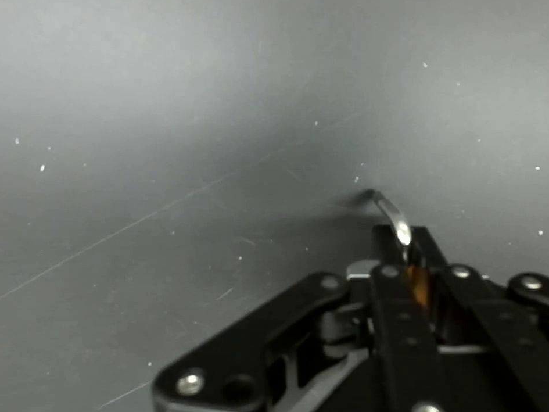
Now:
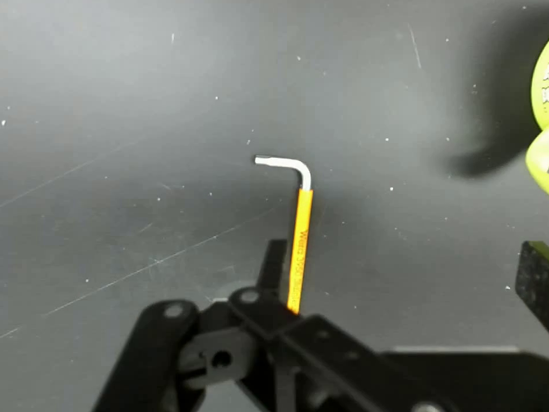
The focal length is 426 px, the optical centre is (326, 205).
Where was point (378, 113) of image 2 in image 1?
[527, 134]
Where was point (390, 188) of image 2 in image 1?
[539, 232]
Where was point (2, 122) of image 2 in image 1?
[41, 167]
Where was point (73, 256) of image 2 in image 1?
[132, 334]
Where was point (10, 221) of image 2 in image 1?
[54, 294]
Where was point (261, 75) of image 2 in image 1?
[374, 91]
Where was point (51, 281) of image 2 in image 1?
[106, 366]
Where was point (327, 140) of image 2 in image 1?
[458, 173]
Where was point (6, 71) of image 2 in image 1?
[46, 100]
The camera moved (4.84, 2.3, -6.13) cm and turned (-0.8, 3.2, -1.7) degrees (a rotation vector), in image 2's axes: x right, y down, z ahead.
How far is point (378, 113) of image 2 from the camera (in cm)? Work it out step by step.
Same point in image 1: (527, 134)
Lens distortion: small
Without the rotation = (527, 134) rotated by (0.8, -3.2, 1.7) degrees = (501, 135)
Shift in x = 501 - 378 = 123 px
Pixels from centre = 501 - 326 = 175 px
Depth = (focal length * move right - pixels from centre * move ahead) / shift = (426 * 4.84 - 175 * (-6.13)) / 123 = (2061.84 - (-1072.75)) / 123 = 3134.59 / 123 = 25.5 cm
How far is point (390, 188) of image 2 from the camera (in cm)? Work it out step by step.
Same point in image 1: (539, 232)
Lens distortion: small
Without the rotation = (539, 232) rotated by (0.8, -3.2, 1.7) degrees = (509, 231)
Shift in x = 509 - 390 = 119 px
Pixels from centre = 509 - 326 = 183 px
Depth = (focal length * move right - pixels from centre * move ahead) / shift = (426 * 4.84 - 183 * (-6.13)) / 119 = (2061.84 - (-1121.79)) / 119 = 3183.63 / 119 = 26.8 cm
